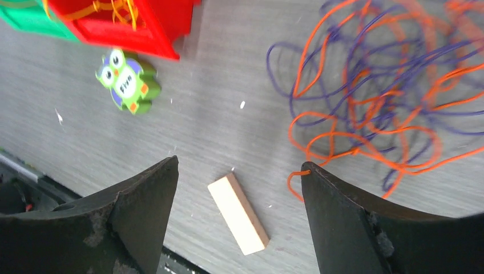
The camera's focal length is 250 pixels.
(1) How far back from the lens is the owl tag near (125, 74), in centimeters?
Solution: 25.2
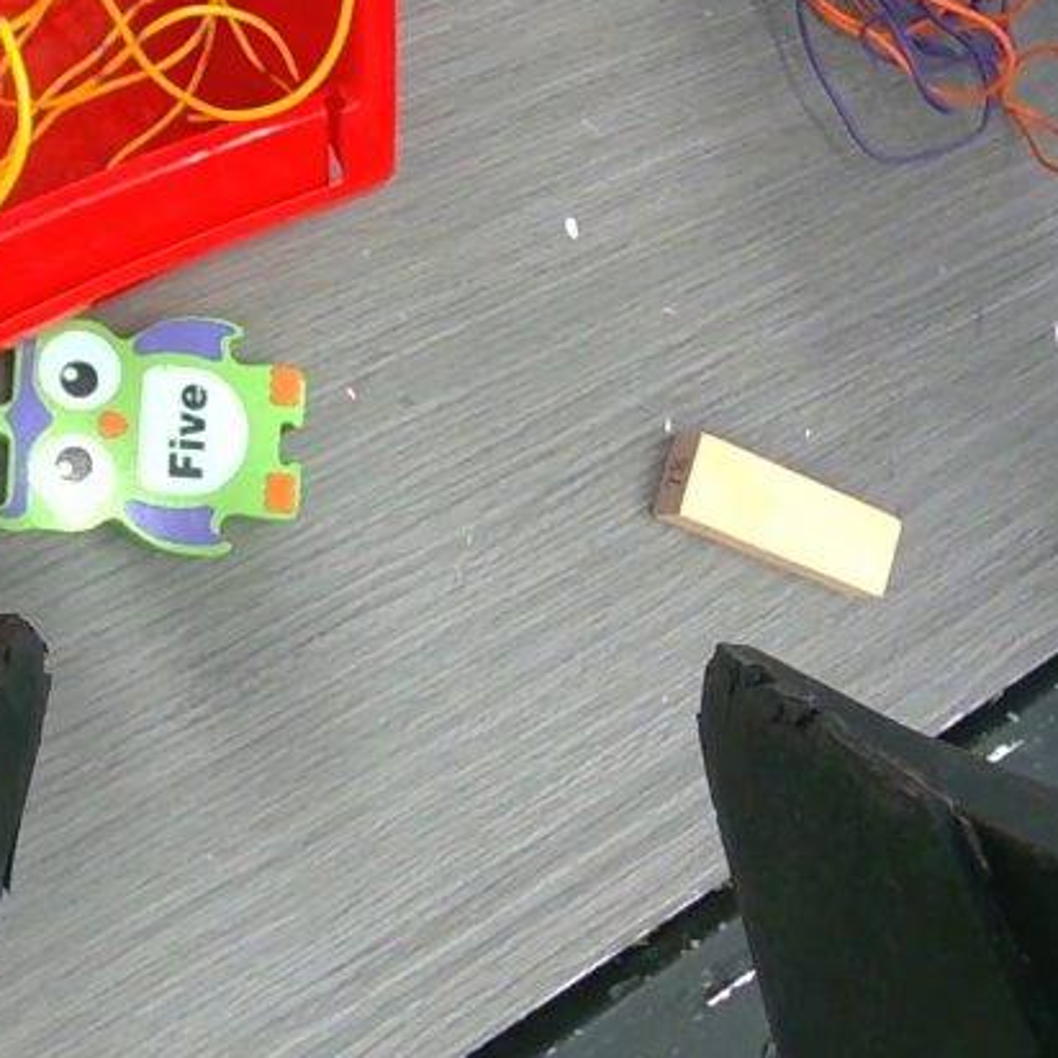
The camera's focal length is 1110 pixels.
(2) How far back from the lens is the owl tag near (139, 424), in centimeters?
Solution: 25.0
